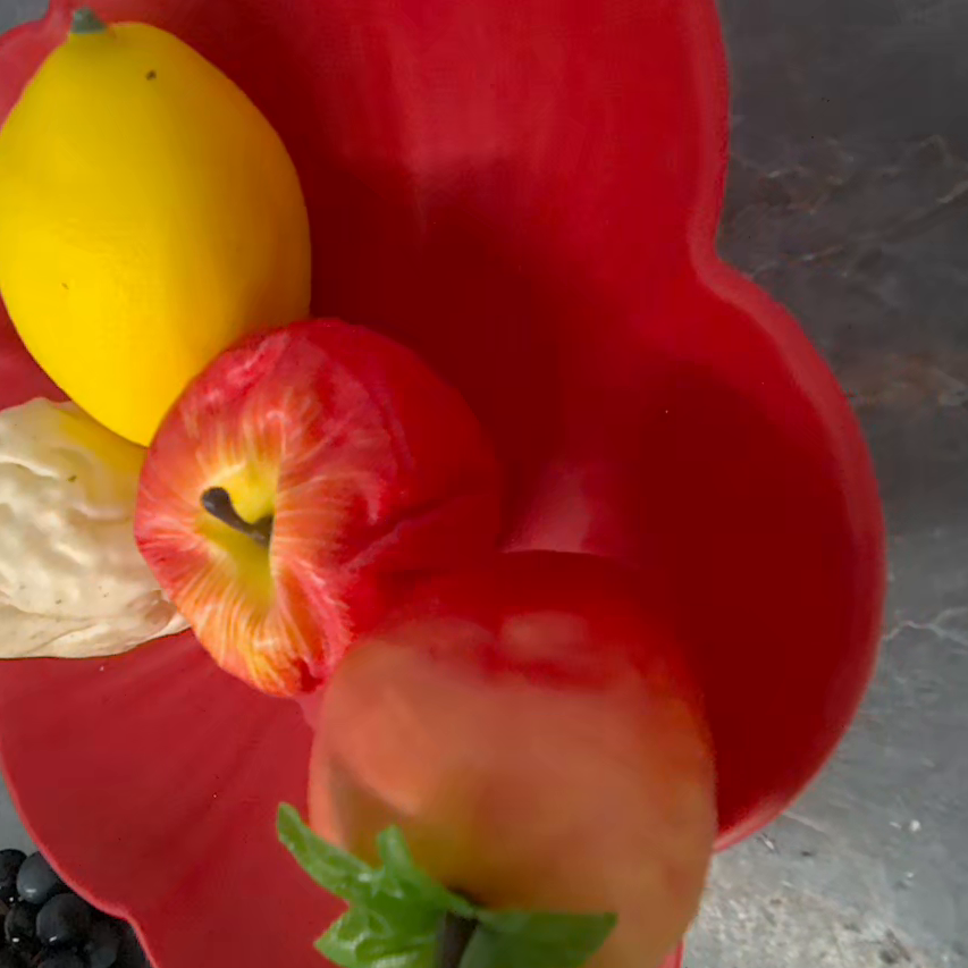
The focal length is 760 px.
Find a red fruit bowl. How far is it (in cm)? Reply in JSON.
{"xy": [477, 69], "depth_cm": 14.1}
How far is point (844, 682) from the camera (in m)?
0.10
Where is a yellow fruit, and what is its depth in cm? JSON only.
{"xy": [144, 211], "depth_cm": 14.2}
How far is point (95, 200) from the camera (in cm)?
14.4
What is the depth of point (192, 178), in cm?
14.1
